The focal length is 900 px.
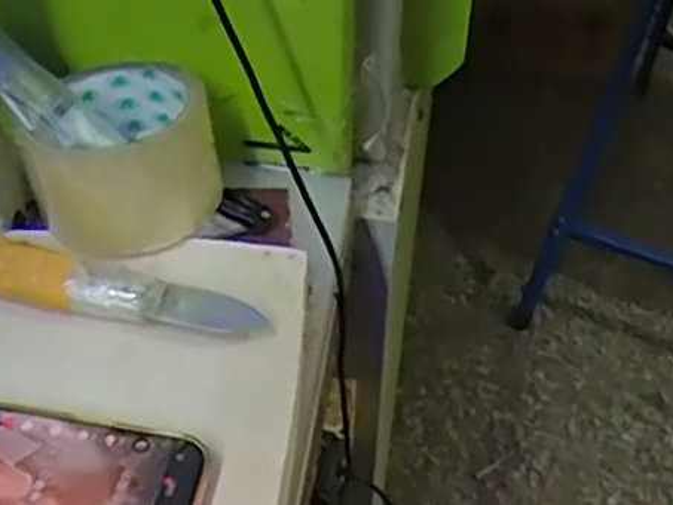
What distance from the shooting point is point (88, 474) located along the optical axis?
0.35 meters

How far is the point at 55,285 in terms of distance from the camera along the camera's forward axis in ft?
1.33

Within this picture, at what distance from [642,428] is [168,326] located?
96.0 centimetres

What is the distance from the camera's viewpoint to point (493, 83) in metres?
1.52

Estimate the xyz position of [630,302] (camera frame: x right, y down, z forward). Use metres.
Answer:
(0.447, 0.076, 1.381)

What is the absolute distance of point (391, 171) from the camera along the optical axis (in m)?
0.56

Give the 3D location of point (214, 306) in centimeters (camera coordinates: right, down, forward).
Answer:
(-5.5, 2.5, 41.0)

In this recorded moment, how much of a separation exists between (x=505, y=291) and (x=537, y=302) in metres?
0.05

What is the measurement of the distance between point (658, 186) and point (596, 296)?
28.4 cm

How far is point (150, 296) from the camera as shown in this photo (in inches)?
15.76

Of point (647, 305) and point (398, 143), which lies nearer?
point (398, 143)

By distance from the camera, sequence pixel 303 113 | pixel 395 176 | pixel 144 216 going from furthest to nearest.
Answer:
1. pixel 395 176
2. pixel 303 113
3. pixel 144 216

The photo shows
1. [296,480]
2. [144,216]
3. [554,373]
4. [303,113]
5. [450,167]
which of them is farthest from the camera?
[450,167]

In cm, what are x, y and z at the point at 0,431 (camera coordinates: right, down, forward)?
(-13.5, 7.2, 36.0)

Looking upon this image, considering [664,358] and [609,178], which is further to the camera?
[609,178]

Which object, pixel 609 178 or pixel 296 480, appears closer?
pixel 296 480

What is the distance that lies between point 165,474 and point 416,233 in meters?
1.06

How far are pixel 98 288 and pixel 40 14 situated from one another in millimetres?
153

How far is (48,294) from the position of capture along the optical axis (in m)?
0.41

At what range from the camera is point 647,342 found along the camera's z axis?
1.31 metres

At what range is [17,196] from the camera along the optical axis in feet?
1.49

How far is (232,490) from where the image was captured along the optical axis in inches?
13.91

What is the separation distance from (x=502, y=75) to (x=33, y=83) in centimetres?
116.1
